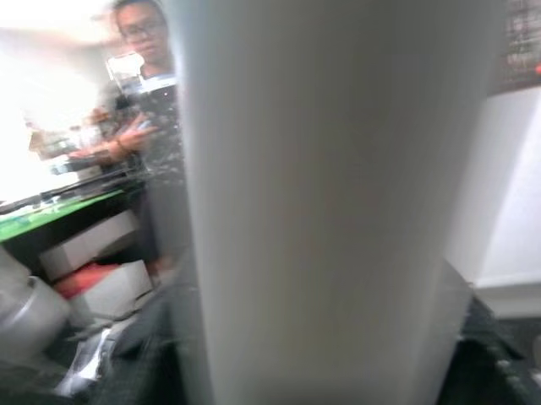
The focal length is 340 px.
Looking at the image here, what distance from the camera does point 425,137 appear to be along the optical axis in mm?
48

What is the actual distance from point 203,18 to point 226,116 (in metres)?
0.01

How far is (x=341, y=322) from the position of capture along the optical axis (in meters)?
0.06

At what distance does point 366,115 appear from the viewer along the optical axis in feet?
0.15

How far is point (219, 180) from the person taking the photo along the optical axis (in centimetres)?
5.5

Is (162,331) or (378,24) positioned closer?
(378,24)

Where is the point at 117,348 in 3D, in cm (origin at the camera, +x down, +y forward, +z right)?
(2.7, 6.2, -2.8)

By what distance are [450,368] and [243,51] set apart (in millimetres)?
65

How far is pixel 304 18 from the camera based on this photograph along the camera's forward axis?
4.4 cm

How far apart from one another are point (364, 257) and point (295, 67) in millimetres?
30

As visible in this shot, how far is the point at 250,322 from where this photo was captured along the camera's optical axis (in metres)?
0.06

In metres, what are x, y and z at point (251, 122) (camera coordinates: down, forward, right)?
(-0.011, 0.049, -0.003)

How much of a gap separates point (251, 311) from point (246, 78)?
0.04 m

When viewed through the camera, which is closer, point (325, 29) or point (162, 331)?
point (325, 29)

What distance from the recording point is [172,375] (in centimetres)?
6.4

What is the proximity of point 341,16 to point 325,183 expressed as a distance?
22 mm

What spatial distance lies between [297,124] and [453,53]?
2.3 cm

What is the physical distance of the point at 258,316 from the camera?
6.0 cm

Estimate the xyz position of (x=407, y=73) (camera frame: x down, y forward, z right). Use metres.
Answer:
(-0.017, 0.045, 0.018)

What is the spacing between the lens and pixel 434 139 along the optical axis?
49mm
